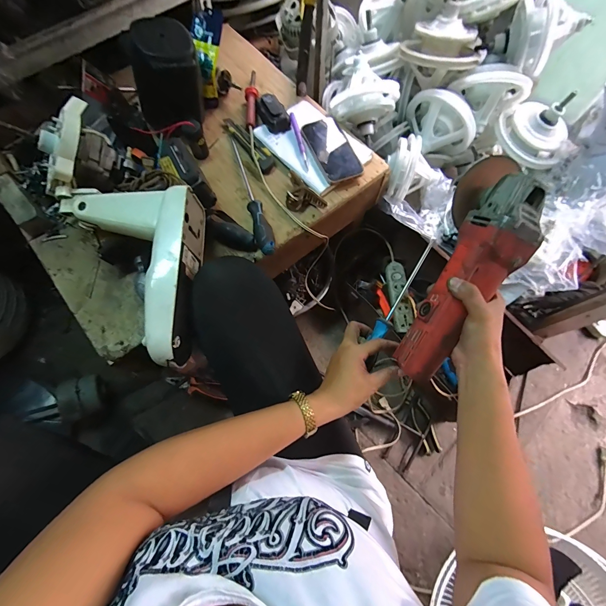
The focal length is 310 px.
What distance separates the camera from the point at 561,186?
2.246 ft

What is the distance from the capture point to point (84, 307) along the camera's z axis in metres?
0.522

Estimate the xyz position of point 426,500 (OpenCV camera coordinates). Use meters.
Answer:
(0.292, 0.464, 0.712)

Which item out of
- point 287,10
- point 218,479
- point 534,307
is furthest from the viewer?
point 287,10

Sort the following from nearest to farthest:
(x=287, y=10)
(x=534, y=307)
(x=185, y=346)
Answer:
(x=185, y=346)
(x=534, y=307)
(x=287, y=10)

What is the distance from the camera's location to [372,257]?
0.792 m

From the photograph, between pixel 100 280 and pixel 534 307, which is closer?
pixel 100 280

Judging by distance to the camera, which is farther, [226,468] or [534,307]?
[534,307]

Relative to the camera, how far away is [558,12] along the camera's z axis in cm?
57.3

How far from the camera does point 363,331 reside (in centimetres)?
45.1

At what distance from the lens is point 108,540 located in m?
0.225

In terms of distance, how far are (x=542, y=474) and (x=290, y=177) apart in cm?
92.5

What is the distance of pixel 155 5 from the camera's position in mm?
722

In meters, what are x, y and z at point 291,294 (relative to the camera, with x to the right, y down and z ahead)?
(-0.030, -0.020, 0.781)

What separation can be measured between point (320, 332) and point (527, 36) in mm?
749

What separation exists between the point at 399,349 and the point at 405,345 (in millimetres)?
11

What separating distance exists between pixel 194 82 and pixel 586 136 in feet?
2.581

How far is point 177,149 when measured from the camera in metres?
0.517

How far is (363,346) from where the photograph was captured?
1.345 ft

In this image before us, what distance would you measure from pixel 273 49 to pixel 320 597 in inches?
47.64

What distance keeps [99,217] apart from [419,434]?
0.795 meters

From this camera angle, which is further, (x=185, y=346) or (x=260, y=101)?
(x=260, y=101)

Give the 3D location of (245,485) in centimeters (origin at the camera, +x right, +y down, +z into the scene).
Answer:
(-6.6, 21.0, 34.7)
